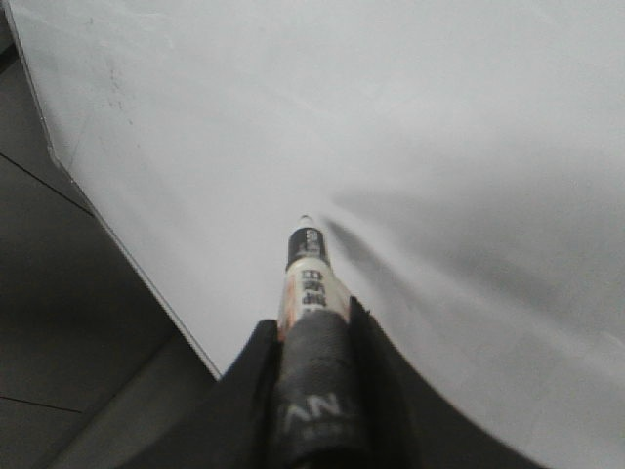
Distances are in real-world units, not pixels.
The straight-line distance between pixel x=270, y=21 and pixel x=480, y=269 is 13.3 cm.
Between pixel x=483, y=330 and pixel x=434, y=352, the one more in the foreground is pixel x=483, y=330.
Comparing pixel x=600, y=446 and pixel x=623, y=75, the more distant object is pixel x=600, y=446.
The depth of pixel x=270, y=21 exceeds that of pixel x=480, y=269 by 3.4 cm.
